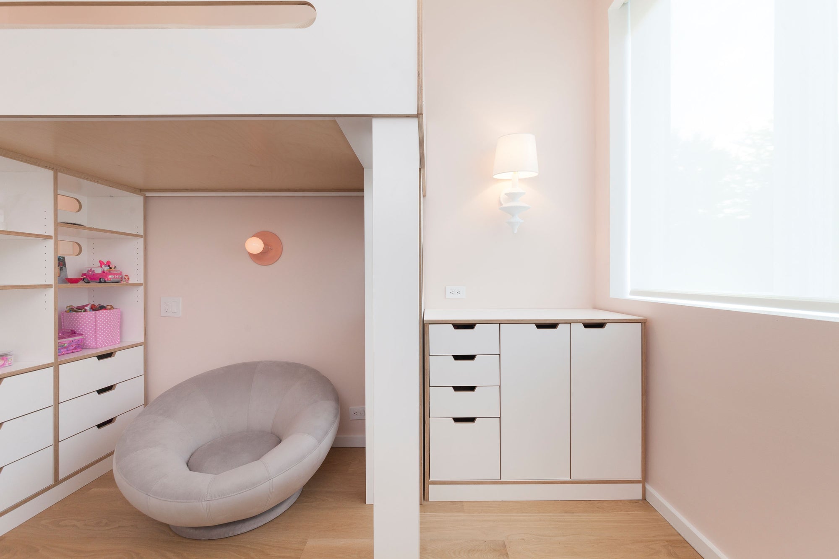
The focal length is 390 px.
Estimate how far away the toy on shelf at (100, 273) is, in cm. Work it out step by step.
Opposite edges: (81, 276), (124, 276)
True size ≈ 24.4 cm
Apparent size = 124 - 81 = 43 px
Depth = focal length · true size / apparent size = 390 · 24.4 / 43 = 221.3 cm
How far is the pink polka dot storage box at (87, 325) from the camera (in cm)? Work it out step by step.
Opposite edges: (61, 326), (120, 323)
True size ≈ 32.2 cm
Apparent size = √((120 - 61)² + (326 - 323)²) = 59 px
Depth = focal length · true size / apparent size = 390 · 32.2 / 59 = 212.8 cm
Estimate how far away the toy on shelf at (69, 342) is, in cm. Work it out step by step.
Opposite edges: (57, 342), (84, 342)
True size ≈ 13.4 cm
Apparent size = 84 - 57 = 27 px
Depth = focal length · true size / apparent size = 390 · 13.4 / 27 = 193.6 cm
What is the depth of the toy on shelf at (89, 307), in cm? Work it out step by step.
Opposite edges: (65, 309), (113, 305)
True size ≈ 26.6 cm
Apparent size = √((113 - 65)² + (309 - 305)²) = 48 px
Depth = focal length · true size / apparent size = 390 · 26.6 / 48 = 216.1 cm
